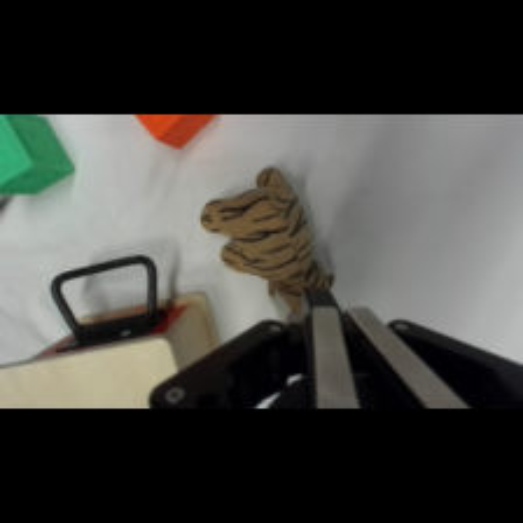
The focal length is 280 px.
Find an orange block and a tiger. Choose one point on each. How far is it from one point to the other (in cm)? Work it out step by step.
Orange block: pixel (176, 127), depth ≈ 22.4 cm
Tiger: pixel (267, 239), depth ≈ 20.6 cm
Difference in the image plane ≈ 11.6 cm
Depth difference = 22.4 - 20.6 = 1.8 cm
Total distance = √(difference in the image plane² + depth difference²) = √(11.6² + 1.8²) = 11.7 cm
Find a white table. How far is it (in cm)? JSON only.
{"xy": [433, 199], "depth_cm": 26.1}
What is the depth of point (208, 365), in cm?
9.1
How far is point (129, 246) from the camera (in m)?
0.292
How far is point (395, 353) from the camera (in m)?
0.088
